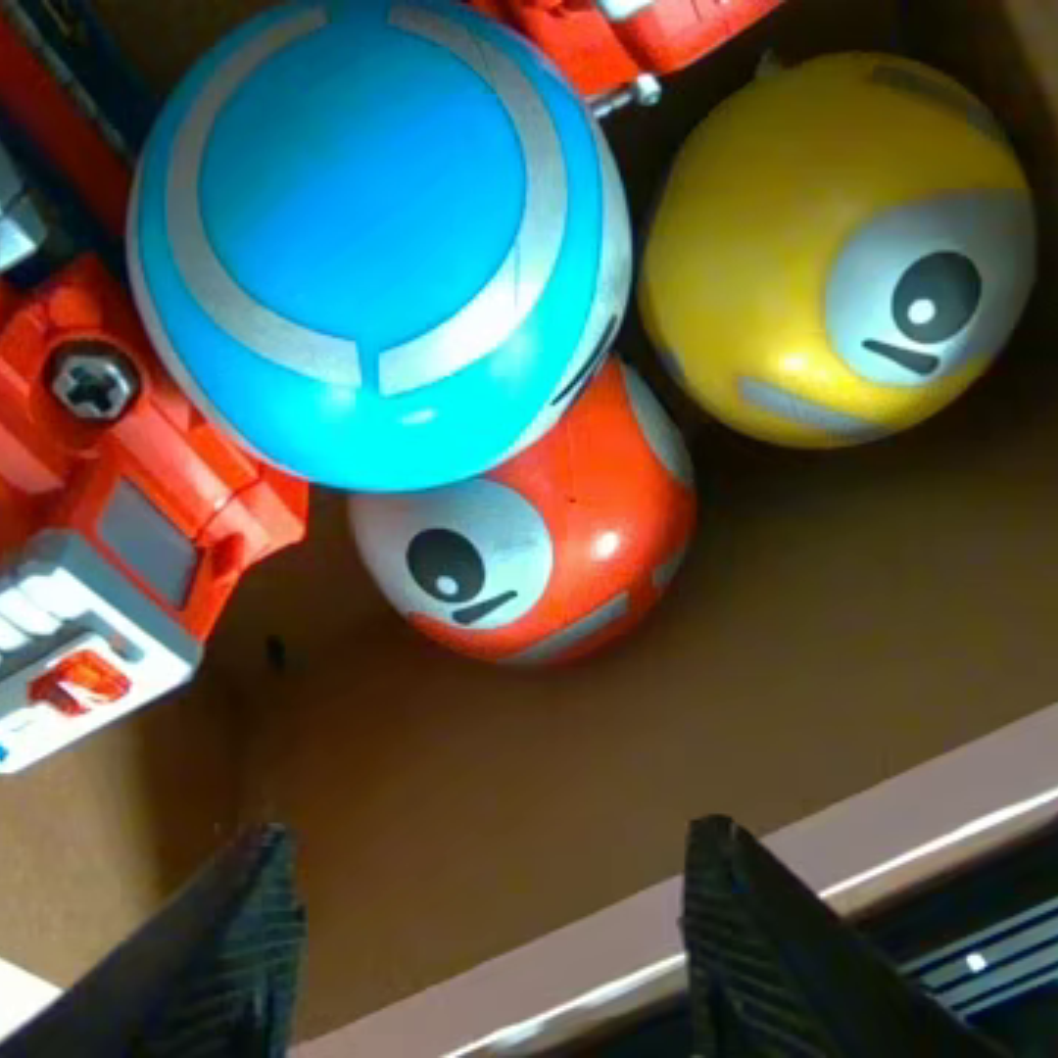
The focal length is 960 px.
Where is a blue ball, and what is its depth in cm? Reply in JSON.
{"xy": [383, 245], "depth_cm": 9.4}
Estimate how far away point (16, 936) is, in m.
0.144
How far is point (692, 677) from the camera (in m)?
0.165
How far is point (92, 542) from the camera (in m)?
0.110
